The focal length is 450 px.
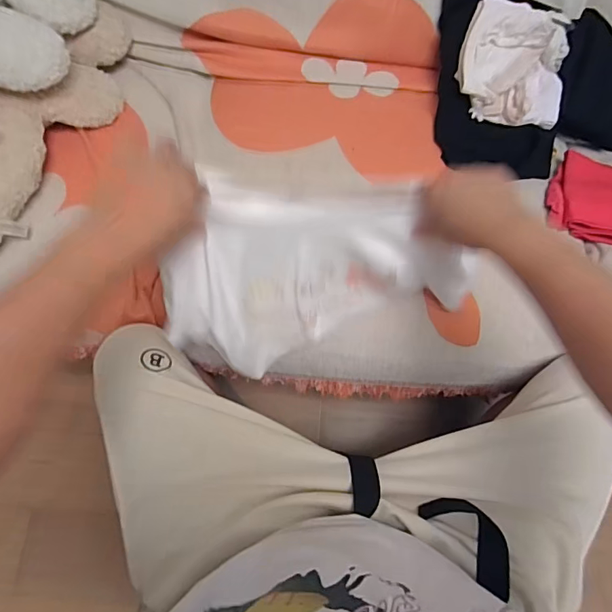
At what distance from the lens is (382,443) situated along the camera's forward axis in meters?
1.046

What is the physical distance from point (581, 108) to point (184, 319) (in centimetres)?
72.1

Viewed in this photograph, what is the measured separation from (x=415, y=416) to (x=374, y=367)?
40.6 cm

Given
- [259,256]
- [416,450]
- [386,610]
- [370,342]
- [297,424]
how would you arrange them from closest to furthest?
1. [386,610]
2. [259,256]
3. [416,450]
4. [370,342]
5. [297,424]

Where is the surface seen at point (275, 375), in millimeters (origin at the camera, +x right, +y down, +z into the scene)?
(-50, 119, 767)

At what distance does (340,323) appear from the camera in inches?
24.73

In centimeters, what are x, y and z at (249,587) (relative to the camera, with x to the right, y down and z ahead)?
(-4.4, 22.3, 35.6)

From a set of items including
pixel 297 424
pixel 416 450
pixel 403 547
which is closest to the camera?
pixel 403 547

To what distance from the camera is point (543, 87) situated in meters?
0.674

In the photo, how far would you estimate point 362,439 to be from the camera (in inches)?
41.38

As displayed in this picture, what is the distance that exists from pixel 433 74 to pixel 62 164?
2.049 feet

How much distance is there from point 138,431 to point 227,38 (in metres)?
0.666

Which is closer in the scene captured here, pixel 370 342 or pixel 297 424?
pixel 370 342

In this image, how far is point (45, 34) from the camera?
0.643 m

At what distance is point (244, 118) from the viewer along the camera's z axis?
2.498 feet

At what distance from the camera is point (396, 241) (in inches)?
20.25

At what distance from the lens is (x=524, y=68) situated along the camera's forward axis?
2.212ft

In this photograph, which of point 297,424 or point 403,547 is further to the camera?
point 297,424

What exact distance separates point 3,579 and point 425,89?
127.0 centimetres

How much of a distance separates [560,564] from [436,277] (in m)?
0.346

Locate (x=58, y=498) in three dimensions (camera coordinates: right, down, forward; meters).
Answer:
(-0.560, 0.437, 1.048)

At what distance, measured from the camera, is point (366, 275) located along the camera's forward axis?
21.99 inches

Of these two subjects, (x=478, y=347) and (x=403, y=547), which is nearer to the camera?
(x=403, y=547)
